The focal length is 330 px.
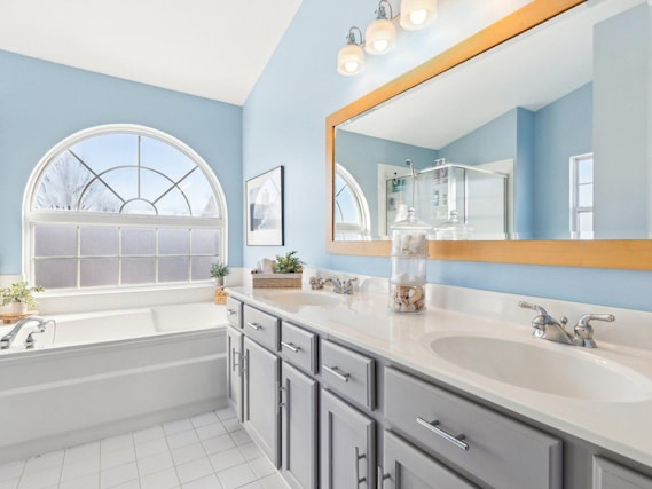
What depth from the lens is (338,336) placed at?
1066 mm

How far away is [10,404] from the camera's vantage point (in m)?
1.82

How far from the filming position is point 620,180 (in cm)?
91

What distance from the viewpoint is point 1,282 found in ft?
8.48

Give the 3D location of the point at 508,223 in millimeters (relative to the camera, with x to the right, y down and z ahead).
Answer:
(644, -73, 1158)

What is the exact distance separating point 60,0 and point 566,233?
3236 mm

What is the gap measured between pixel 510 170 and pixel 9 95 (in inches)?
139

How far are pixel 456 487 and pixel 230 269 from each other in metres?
3.14

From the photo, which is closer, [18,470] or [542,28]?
[542,28]

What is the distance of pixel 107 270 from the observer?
3085 millimetres

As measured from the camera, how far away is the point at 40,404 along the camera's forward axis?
6.20 ft

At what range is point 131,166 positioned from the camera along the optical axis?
10.3ft

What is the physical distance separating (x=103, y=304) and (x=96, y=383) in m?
1.13

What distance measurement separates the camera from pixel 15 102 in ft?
8.57

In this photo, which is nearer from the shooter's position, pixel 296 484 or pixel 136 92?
pixel 296 484

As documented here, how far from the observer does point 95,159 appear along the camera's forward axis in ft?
9.78

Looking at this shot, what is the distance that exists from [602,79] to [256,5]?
2.40 meters

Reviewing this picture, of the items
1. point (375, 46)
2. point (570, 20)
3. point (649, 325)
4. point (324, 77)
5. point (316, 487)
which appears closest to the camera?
point (649, 325)

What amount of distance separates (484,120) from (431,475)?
117 centimetres

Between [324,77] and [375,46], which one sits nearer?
[375,46]

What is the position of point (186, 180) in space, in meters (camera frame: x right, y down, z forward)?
(-1.42, -0.65, 3.38)

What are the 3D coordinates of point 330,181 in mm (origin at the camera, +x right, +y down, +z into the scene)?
(31, -401, 2101)

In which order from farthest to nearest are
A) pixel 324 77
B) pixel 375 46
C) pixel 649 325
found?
pixel 324 77, pixel 375 46, pixel 649 325
